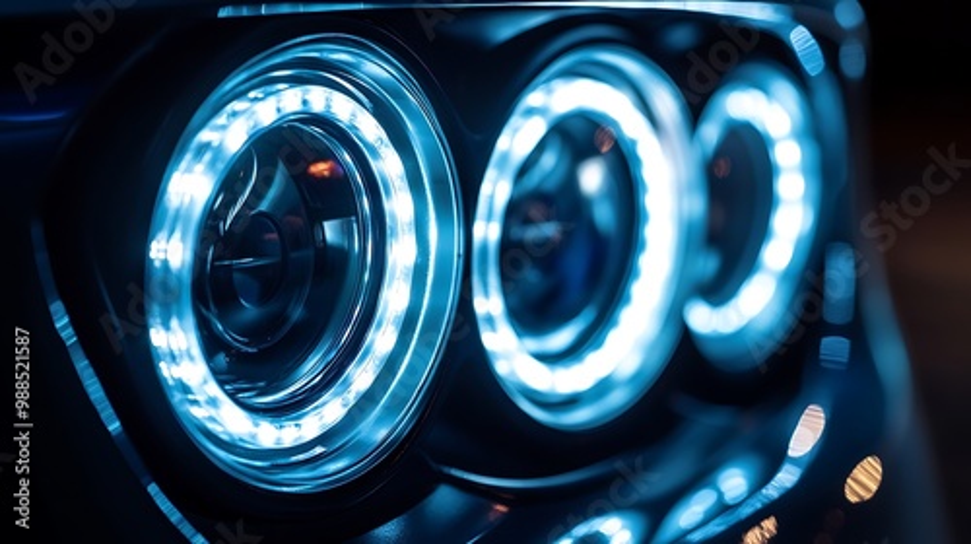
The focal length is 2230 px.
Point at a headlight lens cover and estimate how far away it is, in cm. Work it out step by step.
Position in the image: (305, 265)
Opposite edges: (278, 486), (333, 35)
Span in the image = √((333 - 278)² + (486 - 35)²) = 454 px
True span ≈ 12.5 cm
Distance from the camera = focal length · true span / span in the image = 2230 · 12.5 / 454 = 61.4 cm
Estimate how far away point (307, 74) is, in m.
0.60
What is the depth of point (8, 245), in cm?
50.4
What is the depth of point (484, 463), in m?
0.64
